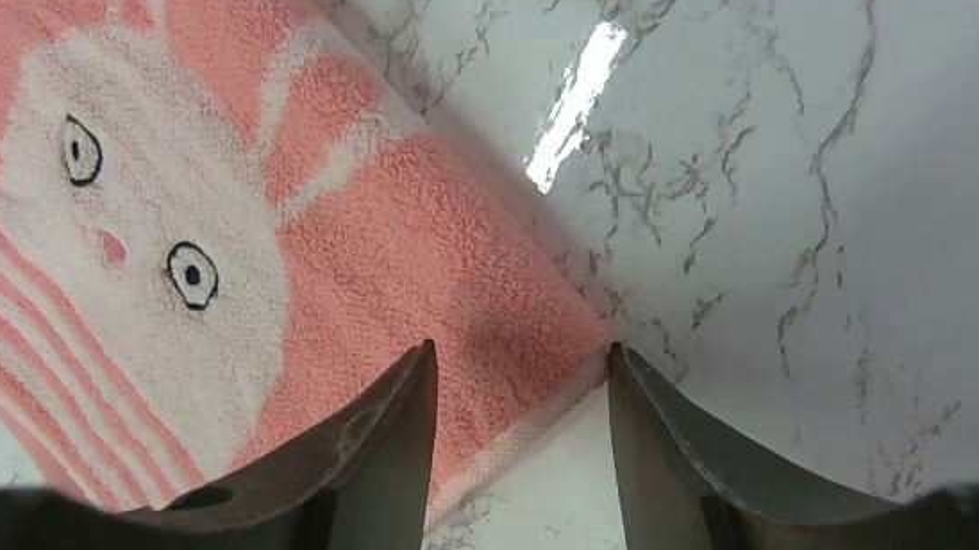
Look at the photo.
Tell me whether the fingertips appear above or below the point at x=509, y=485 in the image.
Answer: above
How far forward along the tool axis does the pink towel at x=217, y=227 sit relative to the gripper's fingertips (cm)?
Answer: 5.1 cm
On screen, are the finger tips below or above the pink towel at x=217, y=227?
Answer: below
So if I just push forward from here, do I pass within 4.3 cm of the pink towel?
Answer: no
